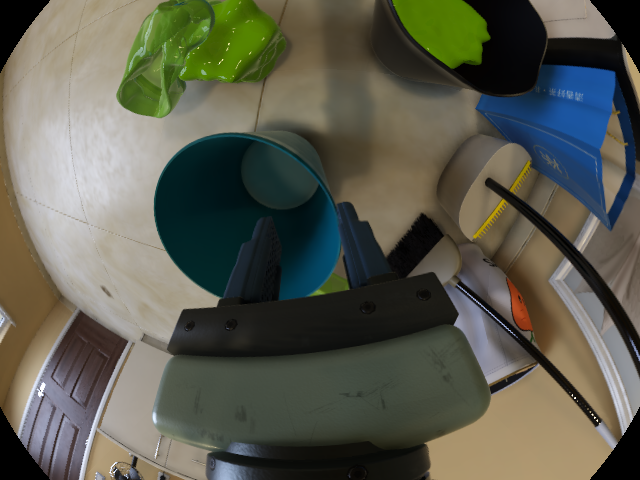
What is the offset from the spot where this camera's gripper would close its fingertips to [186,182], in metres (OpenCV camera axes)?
(-0.184, -0.074, 0.113)

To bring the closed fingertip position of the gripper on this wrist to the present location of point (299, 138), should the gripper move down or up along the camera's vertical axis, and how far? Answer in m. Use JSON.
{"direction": "up", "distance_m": 0.169}

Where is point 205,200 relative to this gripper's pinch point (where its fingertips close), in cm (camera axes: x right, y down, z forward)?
(-19.2, -6.0, 18.8)

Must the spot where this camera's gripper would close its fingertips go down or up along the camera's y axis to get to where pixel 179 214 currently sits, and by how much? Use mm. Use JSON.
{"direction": "up", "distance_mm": 28}

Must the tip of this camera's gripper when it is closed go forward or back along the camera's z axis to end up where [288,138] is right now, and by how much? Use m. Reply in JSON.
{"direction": "forward", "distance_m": 0.117}

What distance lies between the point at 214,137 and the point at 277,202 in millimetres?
329

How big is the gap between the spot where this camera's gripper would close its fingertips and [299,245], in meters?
0.237

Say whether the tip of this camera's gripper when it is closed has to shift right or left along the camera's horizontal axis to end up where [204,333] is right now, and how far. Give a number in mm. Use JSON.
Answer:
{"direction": "left", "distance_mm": 29}

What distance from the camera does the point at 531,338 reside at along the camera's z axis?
10.45 inches

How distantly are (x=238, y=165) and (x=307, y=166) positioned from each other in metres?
0.314

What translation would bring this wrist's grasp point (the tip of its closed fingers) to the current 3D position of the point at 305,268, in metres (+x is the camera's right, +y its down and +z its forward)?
(-0.013, 0.053, 0.177)

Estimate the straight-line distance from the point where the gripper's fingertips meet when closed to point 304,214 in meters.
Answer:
0.311

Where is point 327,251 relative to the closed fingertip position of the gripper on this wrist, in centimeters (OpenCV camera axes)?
(1.9, 2.5, 14.0)

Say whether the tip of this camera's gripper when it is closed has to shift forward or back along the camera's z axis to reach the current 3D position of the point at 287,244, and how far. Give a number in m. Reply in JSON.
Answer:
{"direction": "forward", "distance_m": 0.254}

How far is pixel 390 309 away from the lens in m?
0.058

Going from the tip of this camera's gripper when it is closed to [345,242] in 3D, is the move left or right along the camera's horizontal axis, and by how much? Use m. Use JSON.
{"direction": "right", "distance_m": 0.021}

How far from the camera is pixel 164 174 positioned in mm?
196

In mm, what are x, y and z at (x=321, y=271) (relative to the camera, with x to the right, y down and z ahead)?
(2, 42, 288)

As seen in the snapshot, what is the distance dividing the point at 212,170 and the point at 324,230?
220mm

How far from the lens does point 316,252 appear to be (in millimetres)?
331
